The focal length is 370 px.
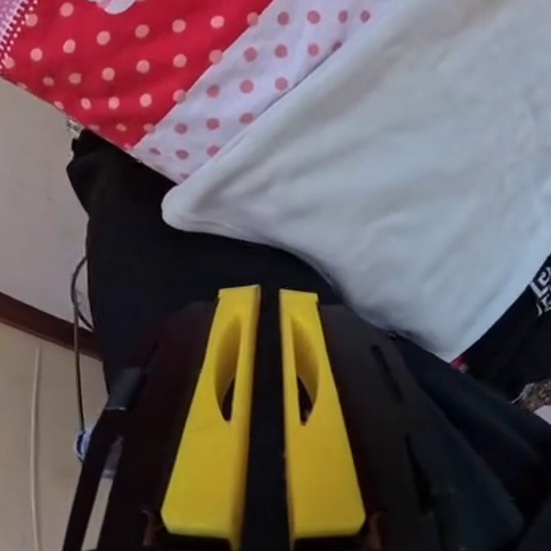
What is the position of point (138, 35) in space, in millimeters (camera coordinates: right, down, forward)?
(-75, -135, 178)

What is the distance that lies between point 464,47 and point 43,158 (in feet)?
2.75

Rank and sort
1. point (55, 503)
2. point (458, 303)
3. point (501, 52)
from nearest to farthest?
1. point (501, 52)
2. point (458, 303)
3. point (55, 503)

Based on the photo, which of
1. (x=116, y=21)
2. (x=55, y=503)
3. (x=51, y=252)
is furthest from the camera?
(x=51, y=252)

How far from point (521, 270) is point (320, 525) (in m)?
0.53

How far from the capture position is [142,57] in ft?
0.61

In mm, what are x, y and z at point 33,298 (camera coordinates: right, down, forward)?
(-699, 56, 953)

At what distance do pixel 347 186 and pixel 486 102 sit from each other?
6.61 inches

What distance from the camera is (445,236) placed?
0.37 m

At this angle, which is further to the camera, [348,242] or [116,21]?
[348,242]

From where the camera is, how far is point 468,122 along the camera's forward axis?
11.88 inches

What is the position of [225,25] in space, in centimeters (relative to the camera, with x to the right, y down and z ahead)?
(-2.9, -14.4, 18.9)

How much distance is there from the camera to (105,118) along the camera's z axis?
0.22 metres

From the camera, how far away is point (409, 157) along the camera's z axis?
29.3 cm

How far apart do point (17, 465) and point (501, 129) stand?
1.00 meters

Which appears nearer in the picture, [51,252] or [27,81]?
[27,81]

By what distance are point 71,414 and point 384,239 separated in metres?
0.91

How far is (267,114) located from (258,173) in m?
0.04

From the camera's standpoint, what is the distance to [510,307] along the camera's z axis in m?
0.50

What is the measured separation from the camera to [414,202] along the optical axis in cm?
32.3

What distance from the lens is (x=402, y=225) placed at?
33.0 cm

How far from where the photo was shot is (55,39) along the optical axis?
16.6 centimetres

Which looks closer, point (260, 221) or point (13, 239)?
point (260, 221)
